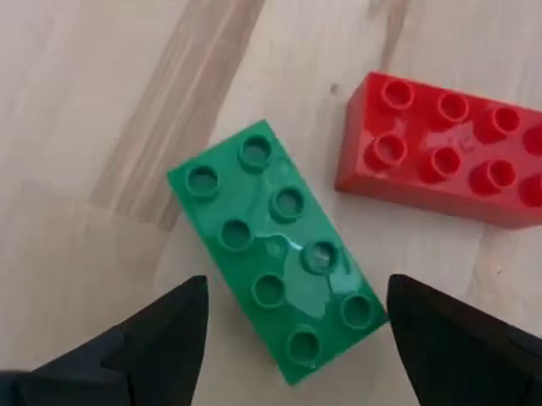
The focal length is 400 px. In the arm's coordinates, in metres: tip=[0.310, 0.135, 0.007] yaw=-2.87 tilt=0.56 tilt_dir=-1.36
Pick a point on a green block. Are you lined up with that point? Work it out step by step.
Green block: pixel (281, 250)
Spot straight below the gripper: (297, 291)
Offset right in the image ≈ -0.005 m
Offset up in the image ≈ 0.010 m
Image right, in the arm's axes = (cos(yaw), sin(yaw)) = (cos(-2.87), sin(-2.87)) = (-0.963, -0.268)
Image up, in the arm's axes = (-sin(yaw), cos(yaw)) = (0.268, -0.963)
Move = offset right × image right + offset up × image up = -0.005 × (-0.963, -0.268) + 0.010 × (0.268, -0.963) = (0.007, -0.008) m
New position = tip + move = (0.310, 0.135) + (0.007, -0.008) = (0.317, 0.127) m
Distance to move = √(0.007² + (-0.008)²) = 0.011 m
Lined up (within 0.02 m)? 0.011 < 0.02, so yes
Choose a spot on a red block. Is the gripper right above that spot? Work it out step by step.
Red block: pixel (455, 147)
Spot straight below the gripper: (297, 291)
Offset right in the image ≈ 0.044 m
Offset up in the image ≈ 0.039 m
Image right, in the arm's axes = (cos(yaw), sin(yaw)) = (cos(-2.87), sin(-2.87)) = (-0.963, -0.268)
Image up, in the arm's axes = (-sin(yaw), cos(yaw)) = (0.268, -0.963)
Move = offset right × image right + offset up × image up = 0.044 × (-0.963, -0.268) + 0.039 × (0.268, -0.963) = (-0.032, -0.049) m
New position = tip + move = (0.310, 0.135) + (-0.032, -0.049) = (0.278, 0.086) m
Distance to move = √((-0.032)² + (-0.049)²) = 0.059 m
Lined up (within 0.02 m)? 0.059 ≥ 0.02, so no
